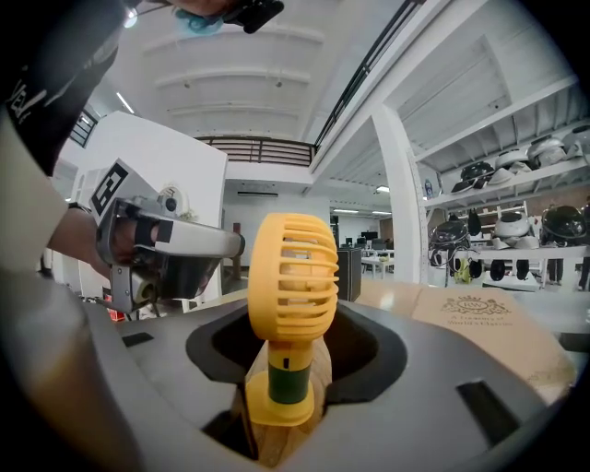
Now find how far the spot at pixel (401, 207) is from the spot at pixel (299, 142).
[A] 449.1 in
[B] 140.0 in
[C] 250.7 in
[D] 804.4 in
B
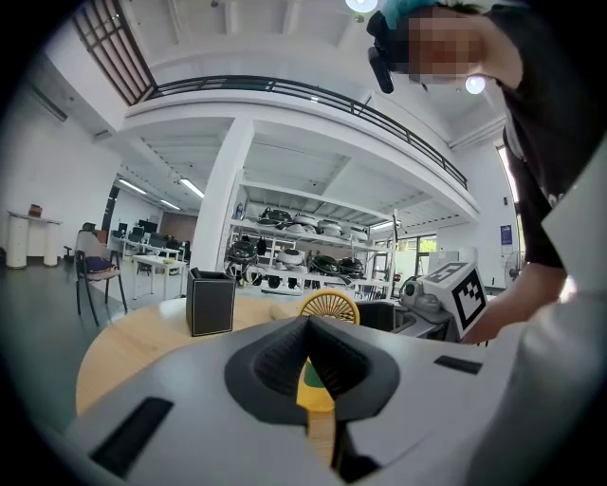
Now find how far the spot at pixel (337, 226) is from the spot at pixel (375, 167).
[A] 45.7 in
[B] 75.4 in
A
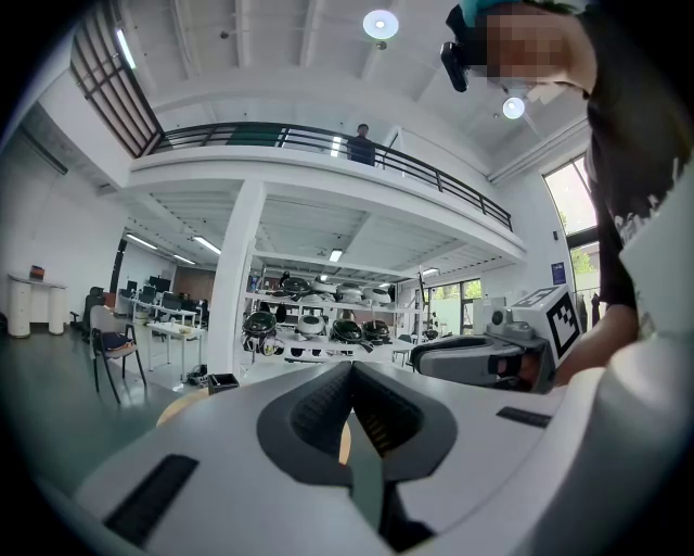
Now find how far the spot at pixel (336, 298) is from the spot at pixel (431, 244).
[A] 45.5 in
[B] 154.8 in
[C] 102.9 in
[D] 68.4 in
C
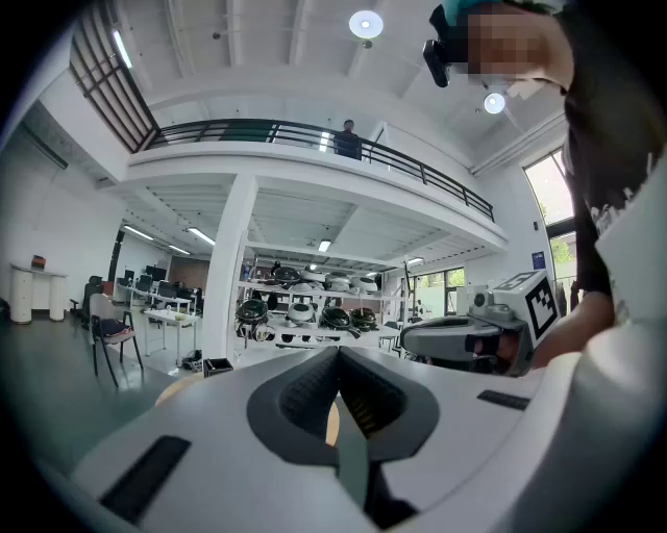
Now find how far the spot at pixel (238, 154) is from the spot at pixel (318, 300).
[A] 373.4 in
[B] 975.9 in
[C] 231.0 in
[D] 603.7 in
C
